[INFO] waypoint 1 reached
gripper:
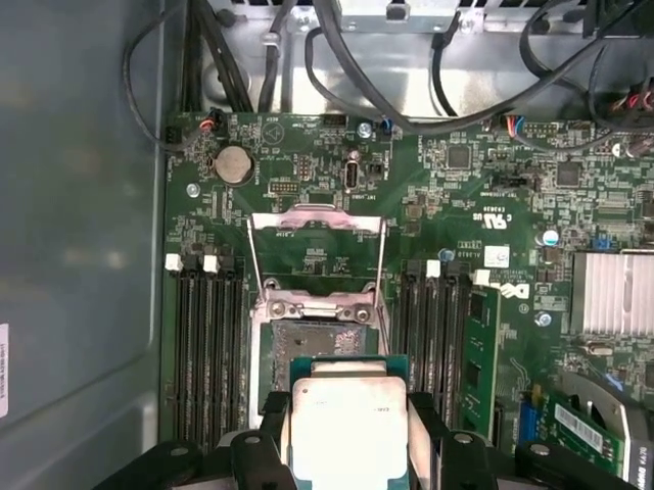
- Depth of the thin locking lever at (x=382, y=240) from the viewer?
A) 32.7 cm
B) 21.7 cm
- B
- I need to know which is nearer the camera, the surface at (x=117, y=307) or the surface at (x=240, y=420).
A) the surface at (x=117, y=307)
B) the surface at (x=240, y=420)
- A
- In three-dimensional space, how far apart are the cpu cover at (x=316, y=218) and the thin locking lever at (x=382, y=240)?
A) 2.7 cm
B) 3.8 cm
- B
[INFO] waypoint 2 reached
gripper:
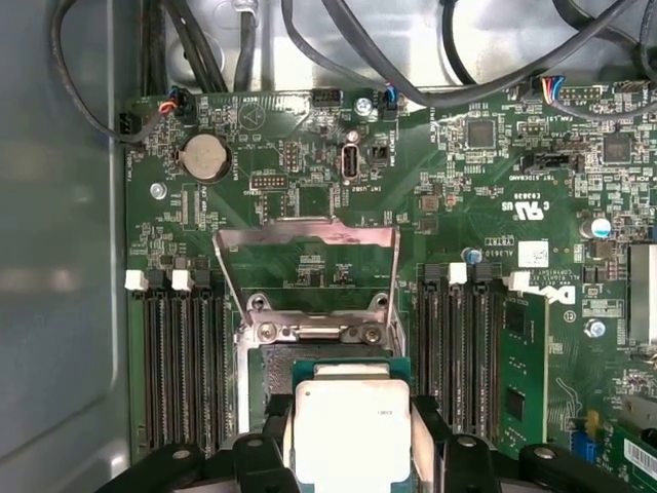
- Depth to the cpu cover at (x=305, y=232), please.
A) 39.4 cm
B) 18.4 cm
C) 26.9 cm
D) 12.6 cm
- B
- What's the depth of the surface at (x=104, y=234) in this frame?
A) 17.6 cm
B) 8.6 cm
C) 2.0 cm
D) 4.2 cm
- A
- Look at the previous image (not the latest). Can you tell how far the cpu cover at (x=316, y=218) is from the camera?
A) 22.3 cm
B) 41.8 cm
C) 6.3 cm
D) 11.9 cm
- A
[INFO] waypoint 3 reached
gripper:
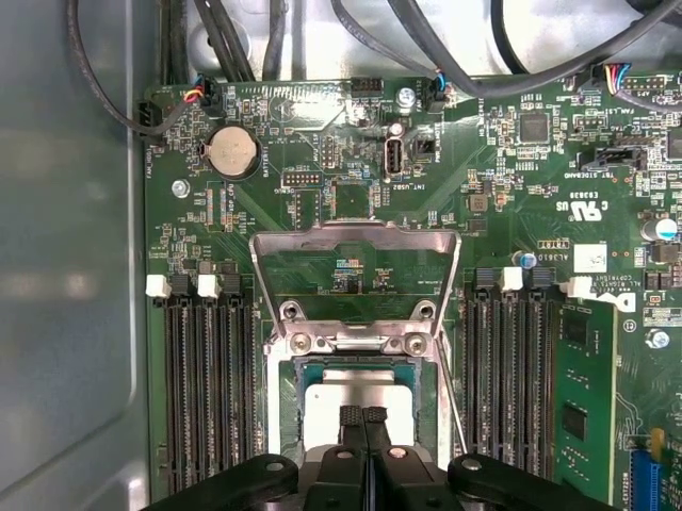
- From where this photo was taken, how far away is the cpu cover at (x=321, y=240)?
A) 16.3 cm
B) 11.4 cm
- A
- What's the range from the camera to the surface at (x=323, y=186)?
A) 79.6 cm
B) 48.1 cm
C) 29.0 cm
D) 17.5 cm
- D
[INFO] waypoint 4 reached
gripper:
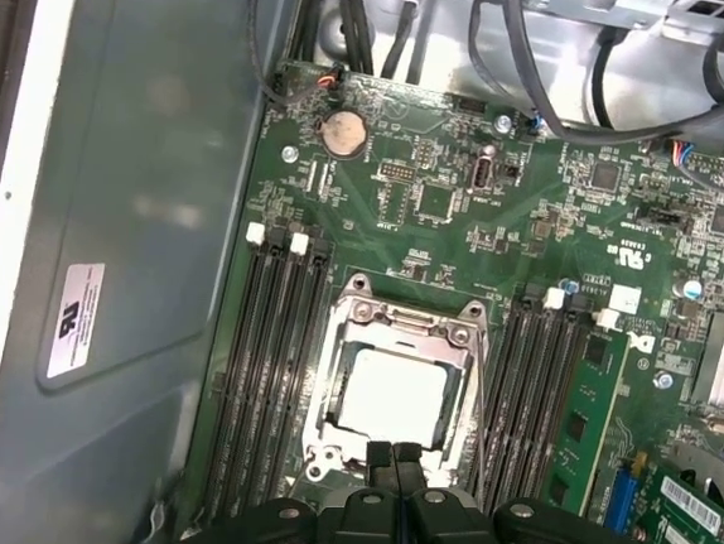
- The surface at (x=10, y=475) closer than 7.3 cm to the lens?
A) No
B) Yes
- A
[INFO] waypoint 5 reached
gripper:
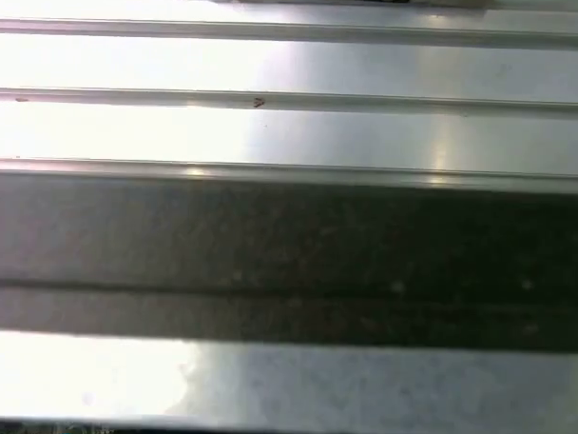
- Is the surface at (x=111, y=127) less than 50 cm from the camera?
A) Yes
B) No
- A
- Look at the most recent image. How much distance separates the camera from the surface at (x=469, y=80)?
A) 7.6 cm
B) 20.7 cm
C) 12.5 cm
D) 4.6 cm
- B
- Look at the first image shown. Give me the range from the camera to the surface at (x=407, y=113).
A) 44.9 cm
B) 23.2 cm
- B
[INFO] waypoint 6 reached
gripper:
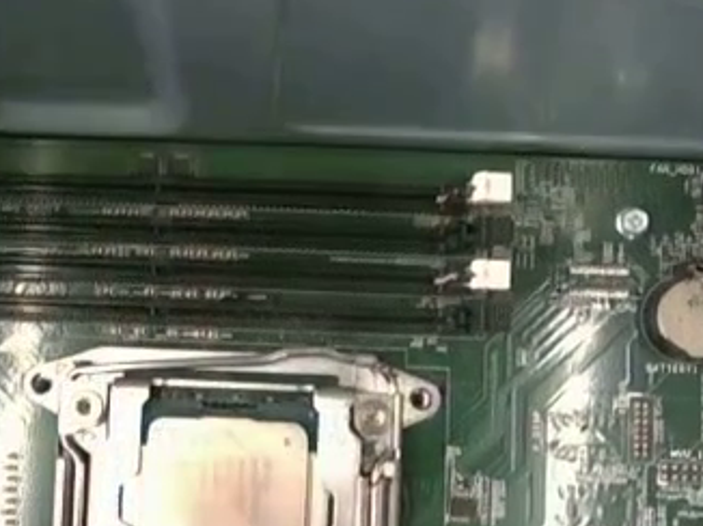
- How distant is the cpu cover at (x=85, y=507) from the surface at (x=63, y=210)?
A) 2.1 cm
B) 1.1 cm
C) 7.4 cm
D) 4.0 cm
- C
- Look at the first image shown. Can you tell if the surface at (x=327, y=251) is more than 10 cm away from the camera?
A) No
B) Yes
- B
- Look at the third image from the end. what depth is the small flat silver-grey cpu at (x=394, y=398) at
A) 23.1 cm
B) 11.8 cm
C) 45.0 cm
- A
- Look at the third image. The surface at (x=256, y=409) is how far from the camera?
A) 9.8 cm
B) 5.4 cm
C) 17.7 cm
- C
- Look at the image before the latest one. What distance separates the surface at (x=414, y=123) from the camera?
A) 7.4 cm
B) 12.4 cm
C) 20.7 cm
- C
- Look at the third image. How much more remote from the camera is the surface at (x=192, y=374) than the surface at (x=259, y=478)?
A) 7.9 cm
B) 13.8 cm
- A
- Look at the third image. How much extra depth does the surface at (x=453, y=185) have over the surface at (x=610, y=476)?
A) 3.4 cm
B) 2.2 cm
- A
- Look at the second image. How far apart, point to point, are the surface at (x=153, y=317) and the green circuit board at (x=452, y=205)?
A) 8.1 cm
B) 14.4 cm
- B
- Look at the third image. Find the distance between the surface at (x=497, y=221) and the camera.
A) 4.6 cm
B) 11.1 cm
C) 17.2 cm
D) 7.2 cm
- C
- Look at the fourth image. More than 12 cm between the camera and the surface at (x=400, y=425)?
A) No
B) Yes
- B
